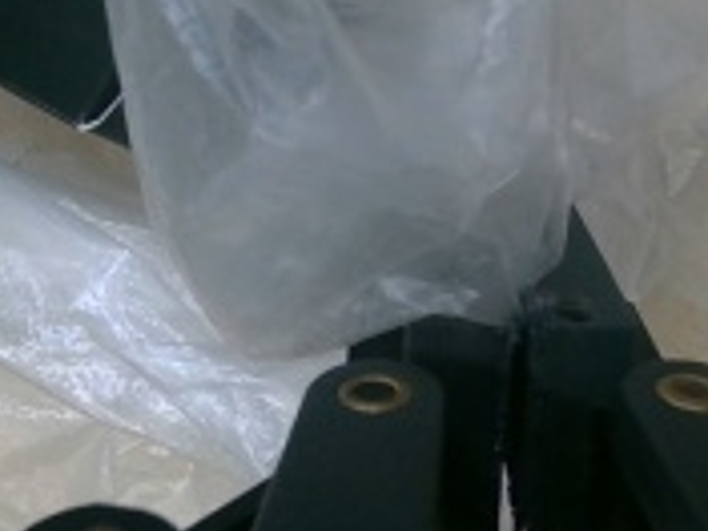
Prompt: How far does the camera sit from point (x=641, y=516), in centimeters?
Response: 7.0cm

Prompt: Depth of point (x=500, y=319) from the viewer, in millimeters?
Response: 86mm

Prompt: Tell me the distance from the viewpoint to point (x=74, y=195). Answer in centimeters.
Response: 18.1cm

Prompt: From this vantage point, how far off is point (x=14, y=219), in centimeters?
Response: 18.3cm

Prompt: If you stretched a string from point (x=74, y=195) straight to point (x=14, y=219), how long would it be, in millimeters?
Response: 14mm

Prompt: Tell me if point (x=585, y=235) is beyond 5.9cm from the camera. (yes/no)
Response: yes

